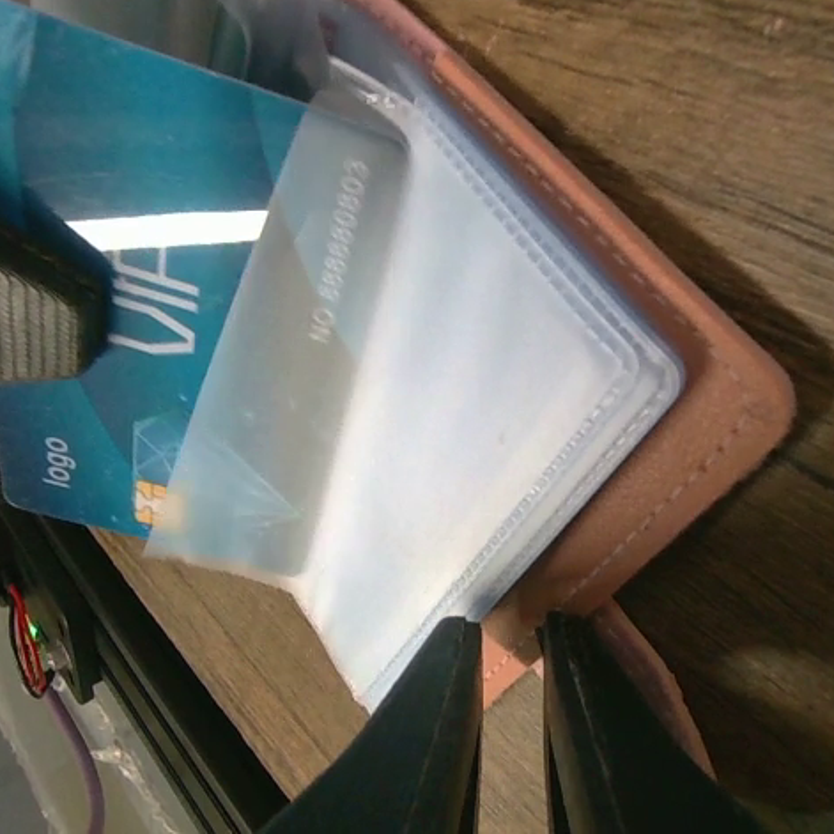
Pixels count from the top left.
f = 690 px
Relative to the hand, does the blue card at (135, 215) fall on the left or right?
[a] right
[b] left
b
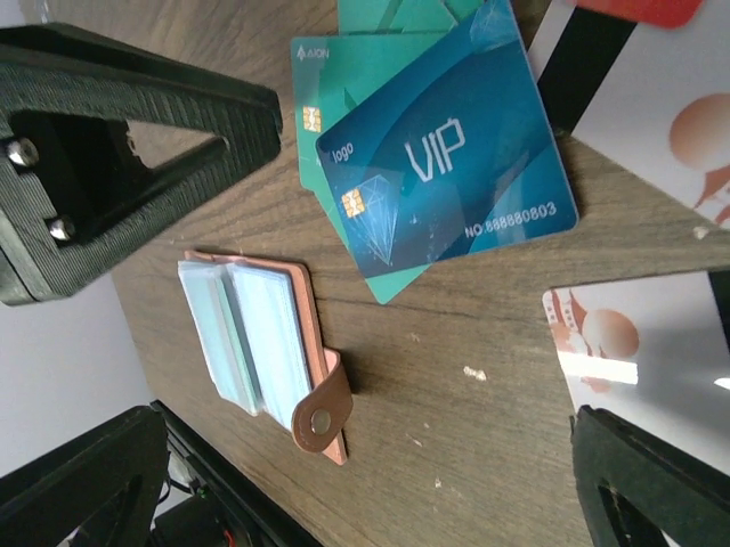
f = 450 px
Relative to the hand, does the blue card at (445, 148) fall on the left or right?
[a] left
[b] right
b
